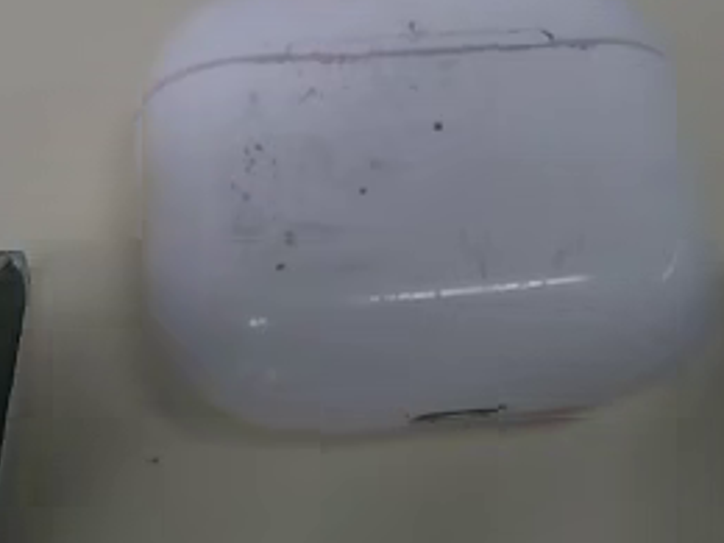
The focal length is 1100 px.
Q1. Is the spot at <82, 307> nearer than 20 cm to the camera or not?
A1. Yes

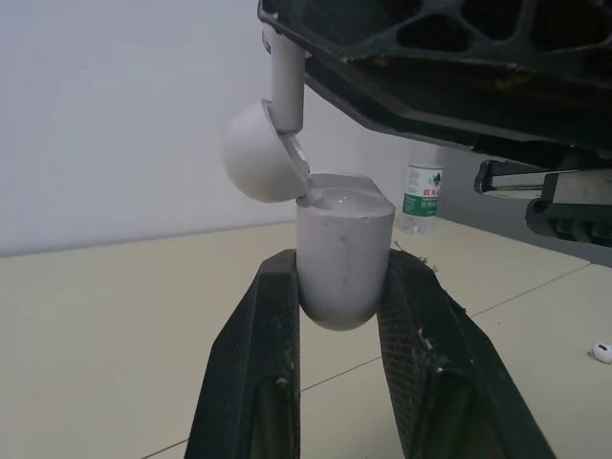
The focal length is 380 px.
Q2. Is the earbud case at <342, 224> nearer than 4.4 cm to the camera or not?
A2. No

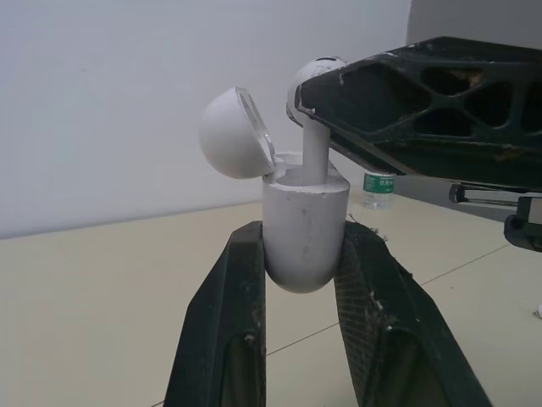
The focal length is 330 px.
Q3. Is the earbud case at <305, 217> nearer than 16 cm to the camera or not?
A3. Yes

